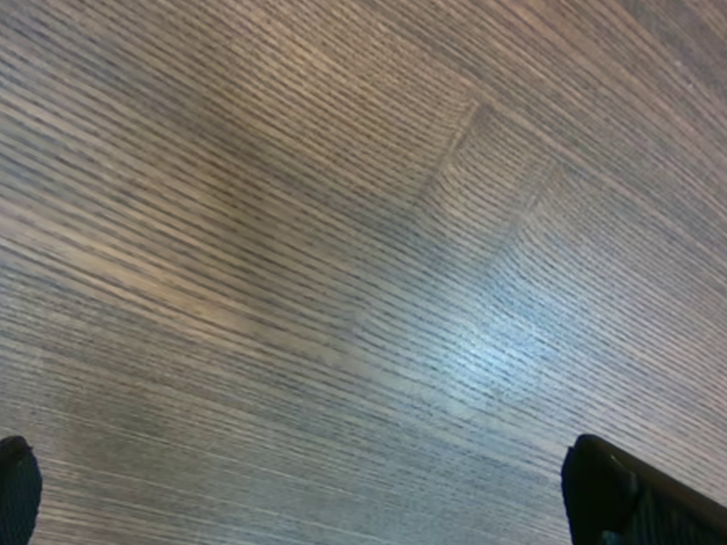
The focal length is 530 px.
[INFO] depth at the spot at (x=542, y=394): 20.9 cm
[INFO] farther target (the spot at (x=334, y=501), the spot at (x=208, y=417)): The spot at (x=334, y=501)
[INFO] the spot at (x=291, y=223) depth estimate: 15.1 cm
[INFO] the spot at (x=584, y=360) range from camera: 21.3 cm
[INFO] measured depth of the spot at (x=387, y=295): 17.0 cm
